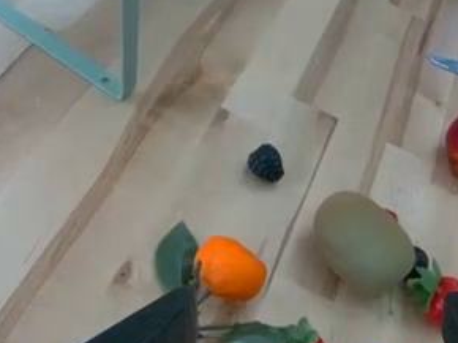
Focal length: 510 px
Question: In this photo, would you say the kiwi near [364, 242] is down or up from the blackberry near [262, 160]?
1) up 2) down
Answer: 2)

Question: To get to the kiwi, must the blackberry move right or left in the picture?
1) left 2) right
Answer: 2)

Question: Is the measured width of the kiwi above 10 cm?
1) No 2) Yes
Answer: 1)

Question: Pretend the robot grabs the leaf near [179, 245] and brings it to the kiwi. Does the gripper carry it left or right in the frame?
1) left 2) right
Answer: 2)

Question: In the wrist camera image, which vertical direction is the blackberry from the leaf? Choose down or up.
1) up 2) down
Answer: 1)

